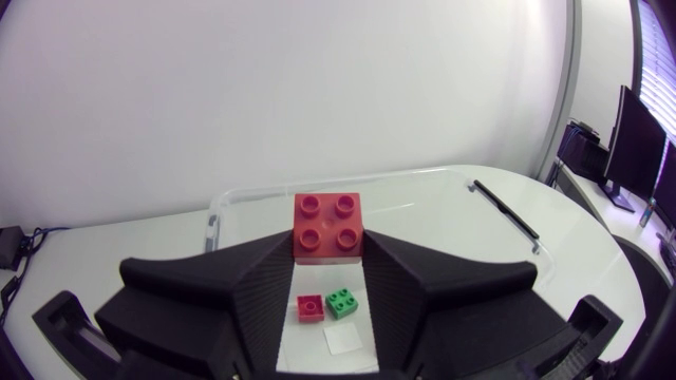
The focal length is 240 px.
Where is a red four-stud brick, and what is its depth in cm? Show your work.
Pixel: (329, 226)
Opposite edges: (292, 229), (362, 228)
Span in pixels = √((362 - 292)² + (229 - 228)²) = 70 px
Actual span ≈ 3.1 cm
Depth = focal length × actual span / span in pixels = 240 × 3.1 / 70 = 10.6 cm
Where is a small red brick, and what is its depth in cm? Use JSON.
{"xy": [312, 306], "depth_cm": 26.7}
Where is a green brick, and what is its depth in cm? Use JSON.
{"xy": [342, 302], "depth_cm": 27.1}
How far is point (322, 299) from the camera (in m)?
0.290
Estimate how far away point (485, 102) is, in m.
0.650
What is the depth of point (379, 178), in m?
0.247
